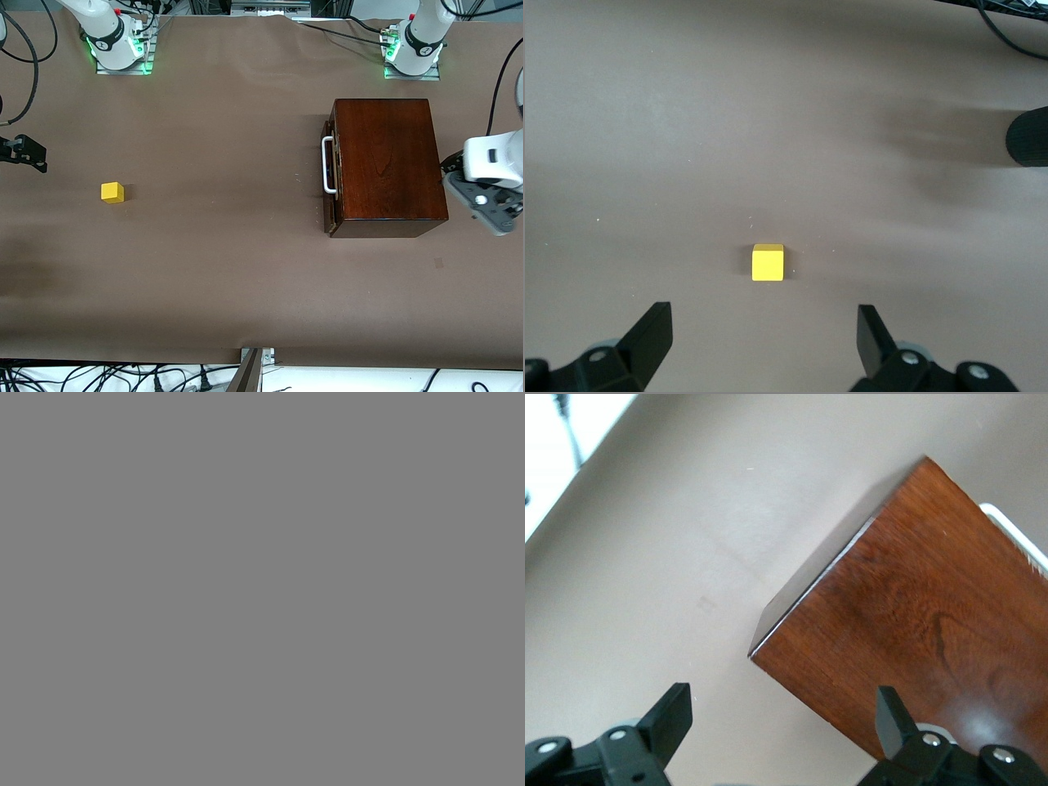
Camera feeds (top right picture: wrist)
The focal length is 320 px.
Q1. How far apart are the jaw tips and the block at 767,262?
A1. Around 342 mm

